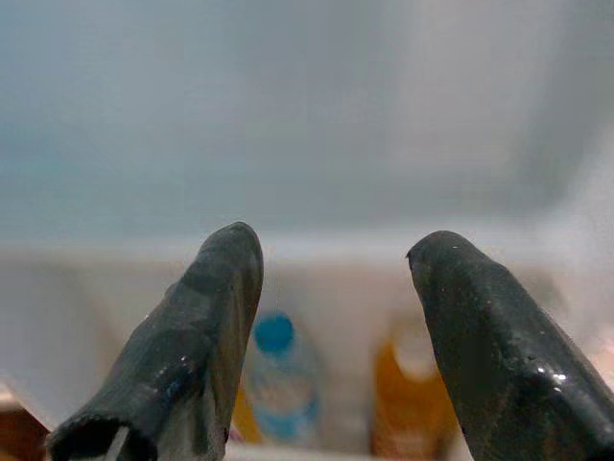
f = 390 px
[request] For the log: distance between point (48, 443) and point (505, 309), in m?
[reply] 0.073 metres
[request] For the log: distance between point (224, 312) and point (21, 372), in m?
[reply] 0.311 metres
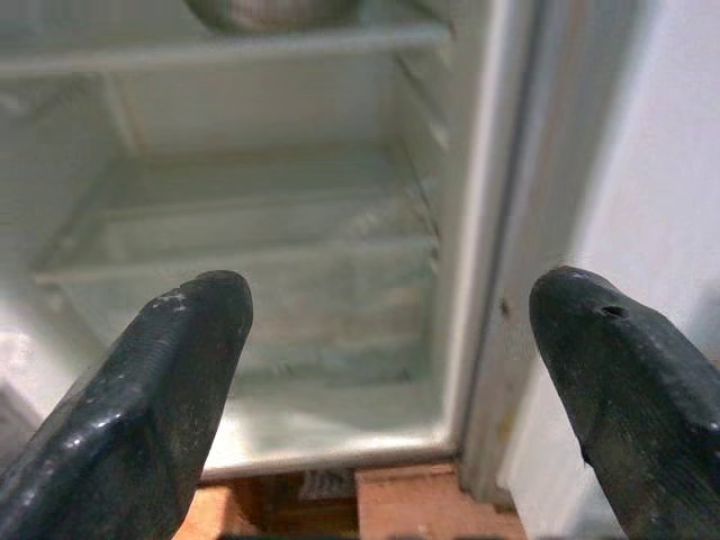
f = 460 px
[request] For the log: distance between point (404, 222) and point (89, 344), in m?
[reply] 0.339 metres
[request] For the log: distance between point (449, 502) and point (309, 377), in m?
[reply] 0.208 metres
